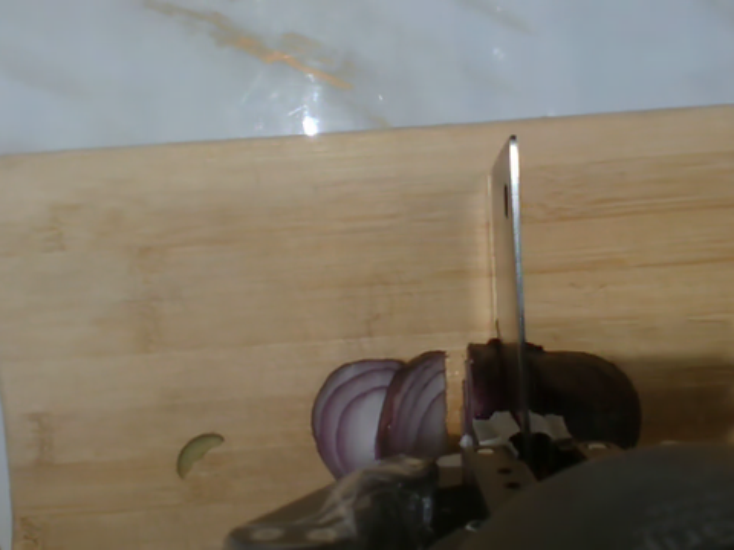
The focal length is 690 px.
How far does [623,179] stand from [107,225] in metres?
0.19

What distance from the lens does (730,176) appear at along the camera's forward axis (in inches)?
10.02

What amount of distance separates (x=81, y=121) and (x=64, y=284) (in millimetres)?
68

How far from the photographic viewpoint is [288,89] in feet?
0.92

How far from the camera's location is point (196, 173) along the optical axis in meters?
0.26

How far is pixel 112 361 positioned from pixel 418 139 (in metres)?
0.14

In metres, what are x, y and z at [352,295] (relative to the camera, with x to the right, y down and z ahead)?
(-0.005, 0.008, 0.263)

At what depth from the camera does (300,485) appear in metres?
0.27

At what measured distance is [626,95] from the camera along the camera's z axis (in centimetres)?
27.4

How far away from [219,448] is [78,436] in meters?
0.05

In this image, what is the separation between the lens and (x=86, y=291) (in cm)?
26.7

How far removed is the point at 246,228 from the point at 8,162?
9.2 cm

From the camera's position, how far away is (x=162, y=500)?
268mm

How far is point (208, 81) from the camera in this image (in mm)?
282

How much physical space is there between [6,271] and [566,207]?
21.2 centimetres

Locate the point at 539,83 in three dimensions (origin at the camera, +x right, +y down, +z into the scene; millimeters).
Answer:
(69, -77, 276)

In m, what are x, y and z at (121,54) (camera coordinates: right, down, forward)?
(-0.098, -0.088, 0.283)

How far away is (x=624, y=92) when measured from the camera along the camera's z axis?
0.27 m
